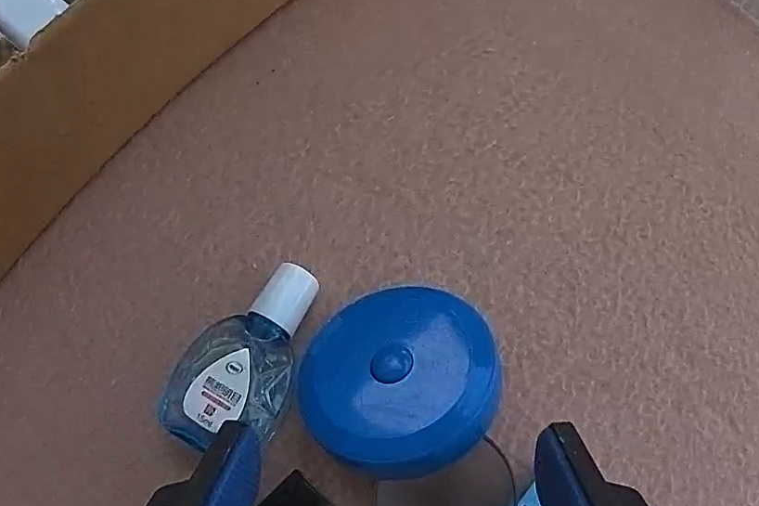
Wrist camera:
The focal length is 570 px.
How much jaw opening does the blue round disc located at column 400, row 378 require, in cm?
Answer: I'd put it at 4.8 cm.
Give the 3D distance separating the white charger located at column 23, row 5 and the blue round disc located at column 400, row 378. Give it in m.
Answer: Around 0.172 m, point to point.
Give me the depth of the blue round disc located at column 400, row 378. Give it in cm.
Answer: 13.0 cm.
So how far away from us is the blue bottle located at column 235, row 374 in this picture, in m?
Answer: Close to 0.135 m.
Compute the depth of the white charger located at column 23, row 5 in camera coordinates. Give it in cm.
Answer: 14.6 cm from the camera.
